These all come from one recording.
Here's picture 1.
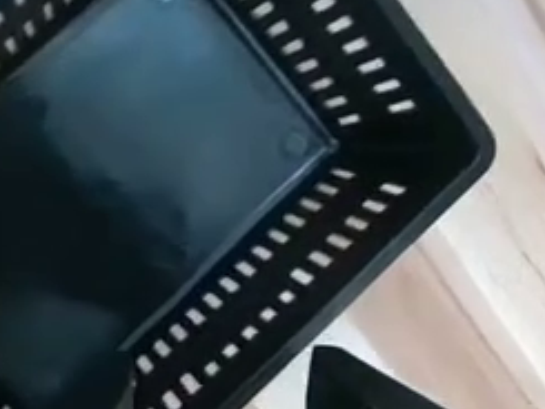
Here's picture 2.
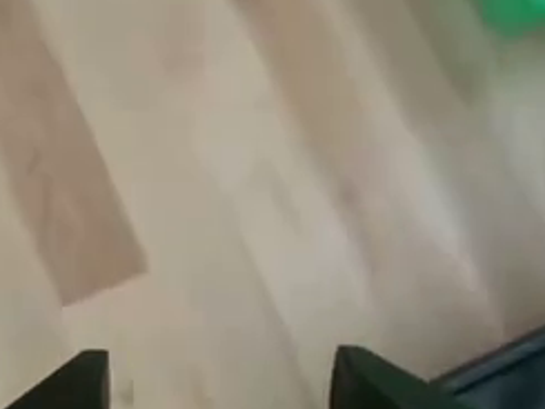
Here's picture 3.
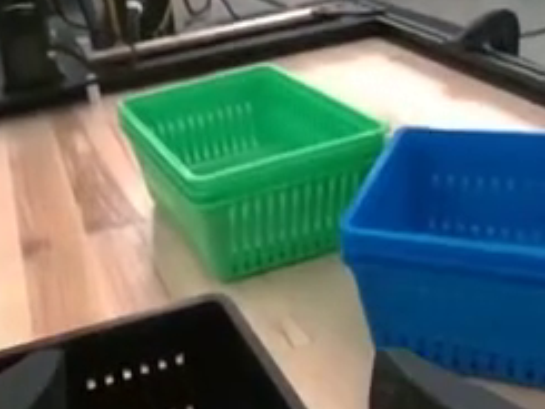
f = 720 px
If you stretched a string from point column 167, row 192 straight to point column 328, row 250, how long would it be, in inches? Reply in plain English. My estimate is 4.0 inches.
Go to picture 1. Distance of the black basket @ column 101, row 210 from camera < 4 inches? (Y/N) N.
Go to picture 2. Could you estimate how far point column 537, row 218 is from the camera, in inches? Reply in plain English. It's 13.4 inches away.
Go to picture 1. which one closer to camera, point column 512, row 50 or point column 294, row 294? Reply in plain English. Point column 294, row 294.
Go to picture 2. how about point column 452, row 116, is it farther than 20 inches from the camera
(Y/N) N.
